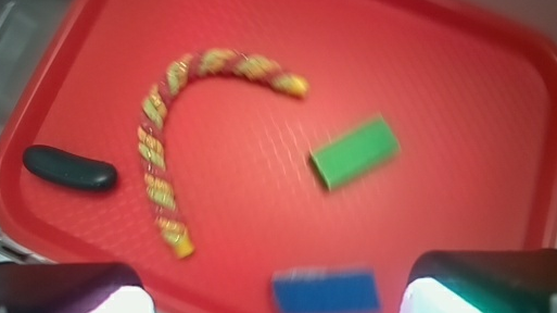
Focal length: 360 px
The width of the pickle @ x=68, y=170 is 0.9 inches.
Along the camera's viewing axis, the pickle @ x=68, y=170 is 10.0 inches out.
